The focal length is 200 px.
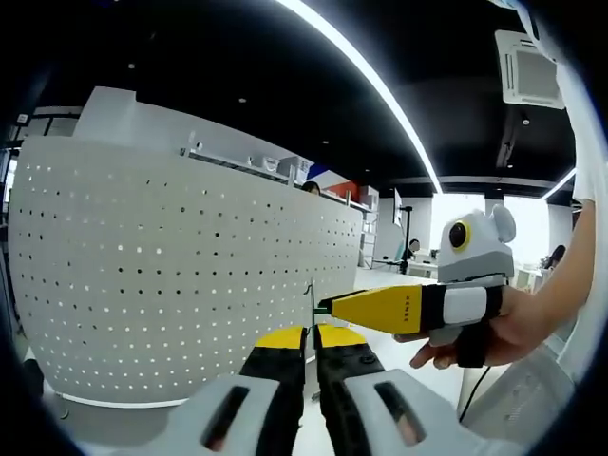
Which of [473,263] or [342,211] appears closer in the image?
[473,263]

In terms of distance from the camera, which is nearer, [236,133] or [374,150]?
[236,133]

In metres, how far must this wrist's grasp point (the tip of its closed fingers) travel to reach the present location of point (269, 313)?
0.22

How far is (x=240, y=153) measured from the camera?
8.939 ft

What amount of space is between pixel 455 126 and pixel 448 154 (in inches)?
37.40

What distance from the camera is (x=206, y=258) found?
0.23m

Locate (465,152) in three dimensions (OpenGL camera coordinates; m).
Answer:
(3.114, 1.566, -2.809)

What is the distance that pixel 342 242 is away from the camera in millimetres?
451

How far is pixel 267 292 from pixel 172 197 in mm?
202

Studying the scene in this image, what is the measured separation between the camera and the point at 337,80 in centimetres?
182.6

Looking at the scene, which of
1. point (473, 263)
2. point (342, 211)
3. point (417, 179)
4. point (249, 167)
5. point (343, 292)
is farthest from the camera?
point (417, 179)

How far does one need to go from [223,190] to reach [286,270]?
0.555ft

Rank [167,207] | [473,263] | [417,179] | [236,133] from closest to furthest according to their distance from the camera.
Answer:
1. [473,263]
2. [167,207]
3. [236,133]
4. [417,179]

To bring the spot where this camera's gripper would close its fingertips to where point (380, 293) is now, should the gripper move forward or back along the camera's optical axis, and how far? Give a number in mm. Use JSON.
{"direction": "back", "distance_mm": 22}

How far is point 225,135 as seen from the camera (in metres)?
2.51

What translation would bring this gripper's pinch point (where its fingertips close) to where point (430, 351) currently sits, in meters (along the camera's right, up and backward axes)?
(0.116, -0.059, -0.009)

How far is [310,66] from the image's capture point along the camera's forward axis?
1.64 metres

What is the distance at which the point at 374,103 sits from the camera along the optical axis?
7.072 ft

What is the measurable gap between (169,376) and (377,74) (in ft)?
7.37

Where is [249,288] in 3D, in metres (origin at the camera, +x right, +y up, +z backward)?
(-0.086, -0.084, -0.284)

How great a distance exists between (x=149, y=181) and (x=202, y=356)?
248 mm

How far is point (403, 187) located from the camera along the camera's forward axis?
4963 mm

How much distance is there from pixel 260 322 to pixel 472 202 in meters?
6.11

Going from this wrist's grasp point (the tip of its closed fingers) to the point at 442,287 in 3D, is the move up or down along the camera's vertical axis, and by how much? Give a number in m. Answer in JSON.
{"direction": "up", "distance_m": 0.018}

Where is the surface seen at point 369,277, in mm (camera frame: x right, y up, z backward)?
(508, -374, -1560)

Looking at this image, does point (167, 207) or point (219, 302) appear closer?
point (167, 207)

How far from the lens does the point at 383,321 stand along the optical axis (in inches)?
3.88
